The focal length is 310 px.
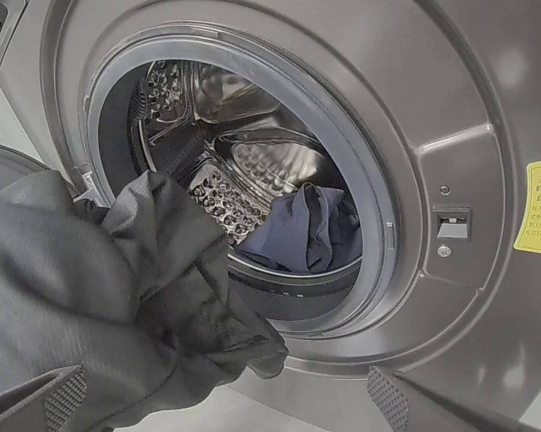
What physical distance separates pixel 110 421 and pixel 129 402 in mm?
17

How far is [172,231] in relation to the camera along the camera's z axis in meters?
0.17

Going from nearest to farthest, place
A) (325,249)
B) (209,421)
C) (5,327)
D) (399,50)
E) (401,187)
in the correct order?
(5,327), (399,50), (401,187), (325,249), (209,421)

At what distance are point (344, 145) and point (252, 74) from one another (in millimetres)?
64

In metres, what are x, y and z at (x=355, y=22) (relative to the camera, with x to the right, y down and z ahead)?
(0.041, -0.088, 0.126)

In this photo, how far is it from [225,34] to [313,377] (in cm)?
37.1

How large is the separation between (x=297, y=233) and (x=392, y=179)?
0.764 feet

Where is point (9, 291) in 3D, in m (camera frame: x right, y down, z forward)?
(-0.106, 0.032, 0.095)

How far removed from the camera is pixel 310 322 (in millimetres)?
295

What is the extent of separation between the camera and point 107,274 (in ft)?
0.40

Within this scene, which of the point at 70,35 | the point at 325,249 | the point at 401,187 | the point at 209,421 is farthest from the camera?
the point at 209,421

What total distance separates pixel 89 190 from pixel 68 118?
10.0 cm

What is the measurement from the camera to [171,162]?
0.49 meters

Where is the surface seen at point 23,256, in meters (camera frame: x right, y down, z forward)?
(-0.104, 0.018, 0.103)

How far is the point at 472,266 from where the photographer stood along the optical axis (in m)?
0.17

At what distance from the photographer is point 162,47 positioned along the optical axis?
6.85 inches

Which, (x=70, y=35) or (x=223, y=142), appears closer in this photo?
(x=70, y=35)

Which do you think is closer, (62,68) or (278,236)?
(62,68)

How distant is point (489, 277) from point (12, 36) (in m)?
0.47

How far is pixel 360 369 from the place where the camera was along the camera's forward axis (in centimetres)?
29.6

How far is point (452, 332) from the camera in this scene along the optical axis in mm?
207

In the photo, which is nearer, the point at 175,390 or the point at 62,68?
the point at 175,390

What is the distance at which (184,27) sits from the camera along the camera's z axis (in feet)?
0.53
